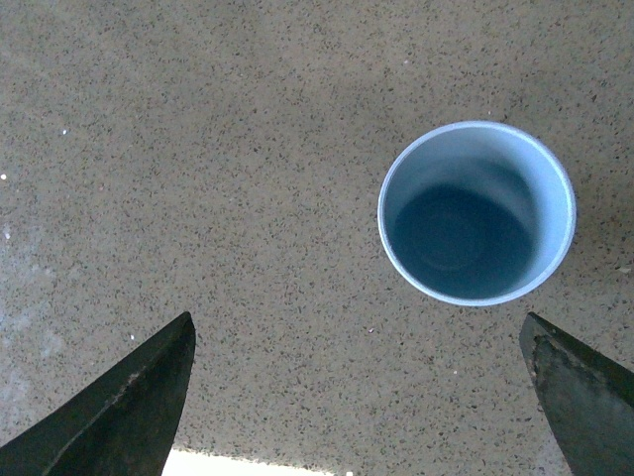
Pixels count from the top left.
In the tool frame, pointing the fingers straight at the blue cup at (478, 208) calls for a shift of 3.8 in to the right and 1.6 in down.
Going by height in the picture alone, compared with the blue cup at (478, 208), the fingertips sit lower.
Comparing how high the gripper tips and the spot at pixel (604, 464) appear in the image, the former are higher.
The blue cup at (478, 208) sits 7.5 in from the gripper's fingertips.
